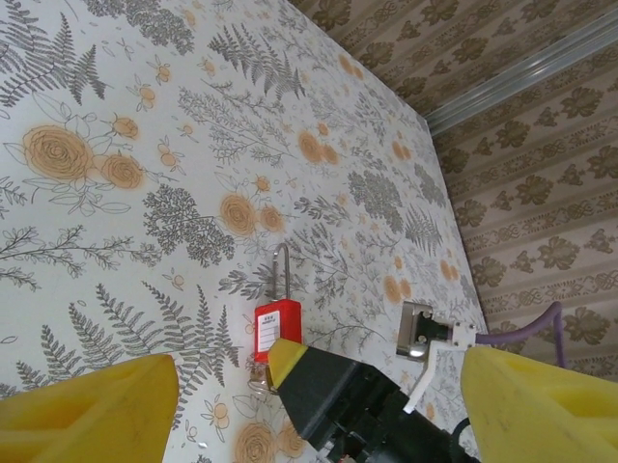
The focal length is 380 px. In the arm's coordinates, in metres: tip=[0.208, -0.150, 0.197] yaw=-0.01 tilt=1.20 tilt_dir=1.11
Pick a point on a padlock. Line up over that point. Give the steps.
Padlock: pixel (277, 323)
Going straight down, the gripper lands at: (63, 417)
Offset right in the picture ≈ 0.123 m
Offset up in the picture ≈ 0.073 m
Picture right, in the arm's axes = (cos(yaw), sin(yaw)) = (cos(-0.01), sin(-0.01)) = (1.000, -0.010)
Picture up, in the arm's axes = (-sin(yaw), cos(yaw)) = (0.010, 1.000)
Move = offset right × picture right + offset up × picture up = 0.123 × (1.000, -0.010) + 0.073 × (0.010, 1.000) = (0.124, 0.072) m
New position = tip + move = (0.208, -0.150) + (0.124, 0.072) = (0.332, -0.078) m
Length of the move = √(0.124² + 0.072²) = 0.143 m
Lined up before moving (within 0.02 m)? 0.143 ≥ 0.02, so no
